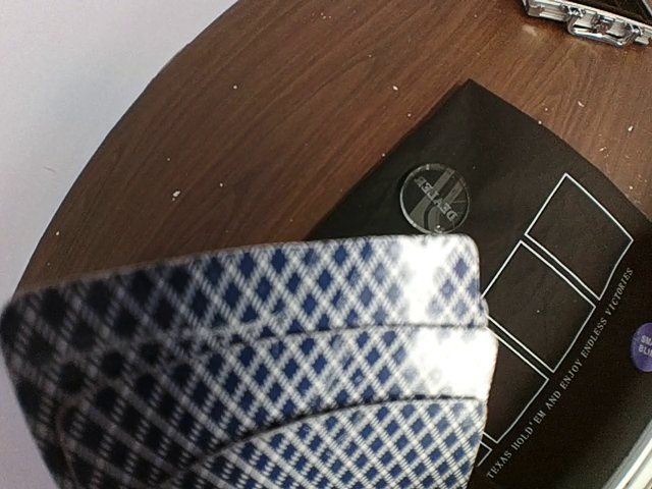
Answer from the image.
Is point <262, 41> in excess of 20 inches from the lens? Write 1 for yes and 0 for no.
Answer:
0
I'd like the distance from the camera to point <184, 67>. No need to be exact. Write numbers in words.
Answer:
fifteen inches
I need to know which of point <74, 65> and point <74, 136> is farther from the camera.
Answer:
point <74, 136>
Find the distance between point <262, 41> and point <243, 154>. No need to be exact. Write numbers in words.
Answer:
six inches
